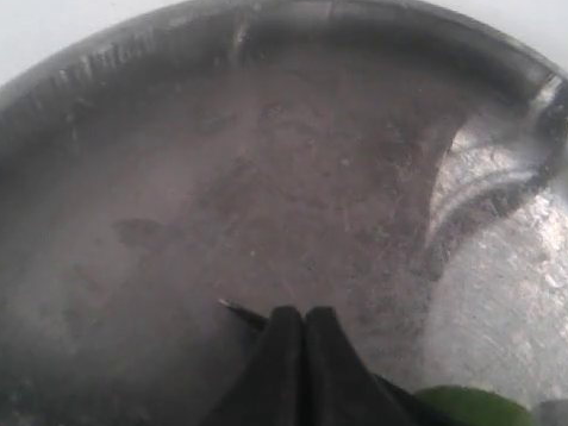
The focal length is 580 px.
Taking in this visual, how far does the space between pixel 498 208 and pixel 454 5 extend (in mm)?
67

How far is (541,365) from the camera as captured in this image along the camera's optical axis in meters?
0.166

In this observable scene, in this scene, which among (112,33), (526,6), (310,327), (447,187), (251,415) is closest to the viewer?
(251,415)

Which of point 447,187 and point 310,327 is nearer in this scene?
point 310,327

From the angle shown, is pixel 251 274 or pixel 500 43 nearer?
pixel 251 274

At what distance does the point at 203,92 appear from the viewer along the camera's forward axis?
14.5 cm

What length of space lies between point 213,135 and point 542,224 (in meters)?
0.104

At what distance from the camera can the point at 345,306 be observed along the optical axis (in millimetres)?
147

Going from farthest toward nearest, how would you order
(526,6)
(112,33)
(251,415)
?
(526,6)
(112,33)
(251,415)

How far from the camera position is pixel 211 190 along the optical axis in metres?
0.140

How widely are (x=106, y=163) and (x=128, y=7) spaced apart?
0.039 meters

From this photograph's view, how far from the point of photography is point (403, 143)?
0.539 feet

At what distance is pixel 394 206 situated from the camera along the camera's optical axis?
15.8cm

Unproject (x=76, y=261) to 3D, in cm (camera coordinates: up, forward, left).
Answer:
(-1.0, 12.6, 4.4)

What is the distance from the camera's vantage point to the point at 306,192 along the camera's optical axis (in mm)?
149

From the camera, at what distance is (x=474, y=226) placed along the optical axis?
16.8cm

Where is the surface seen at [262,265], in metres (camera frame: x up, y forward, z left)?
(-0.013, 0.140, 0.005)

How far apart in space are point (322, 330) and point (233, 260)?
4.0cm

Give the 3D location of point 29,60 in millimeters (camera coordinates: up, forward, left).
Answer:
(33, 129, 56)

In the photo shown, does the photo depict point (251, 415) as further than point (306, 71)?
No

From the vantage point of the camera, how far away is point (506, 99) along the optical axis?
181 millimetres

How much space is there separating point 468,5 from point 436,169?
0.062 m

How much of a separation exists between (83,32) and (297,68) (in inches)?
2.12
